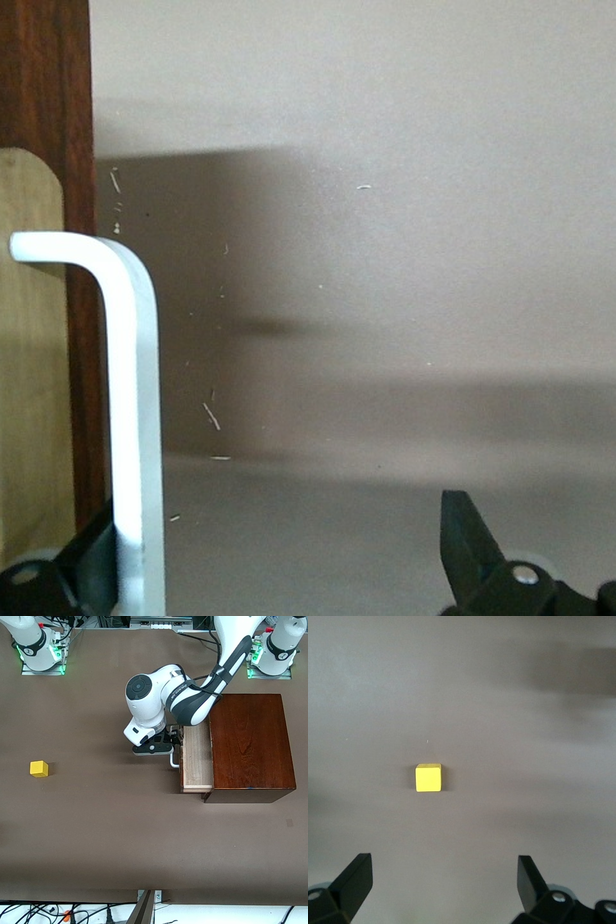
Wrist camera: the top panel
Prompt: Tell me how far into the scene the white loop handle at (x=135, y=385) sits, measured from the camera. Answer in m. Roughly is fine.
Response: The depth is 0.12 m.

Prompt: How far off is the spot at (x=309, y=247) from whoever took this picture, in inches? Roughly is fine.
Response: Roughly 10 in.

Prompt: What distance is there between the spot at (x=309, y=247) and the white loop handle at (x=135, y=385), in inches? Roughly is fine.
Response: Close to 6 in.

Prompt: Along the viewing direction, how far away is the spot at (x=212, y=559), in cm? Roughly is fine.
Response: Estimated at 29 cm.

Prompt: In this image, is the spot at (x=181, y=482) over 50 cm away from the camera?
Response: Nope.

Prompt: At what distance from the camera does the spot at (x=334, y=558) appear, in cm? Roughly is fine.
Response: It's 27 cm away.

